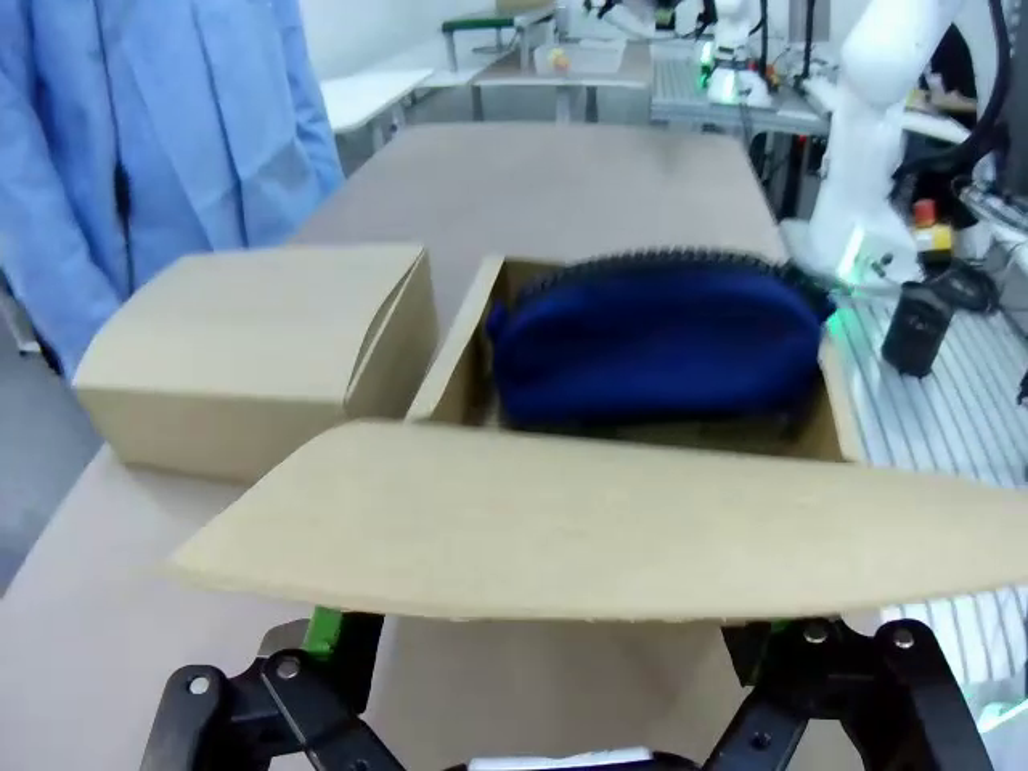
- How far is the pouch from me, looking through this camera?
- about 0.350 m
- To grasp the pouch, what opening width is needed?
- about 0.106 m
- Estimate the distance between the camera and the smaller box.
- about 0.336 m
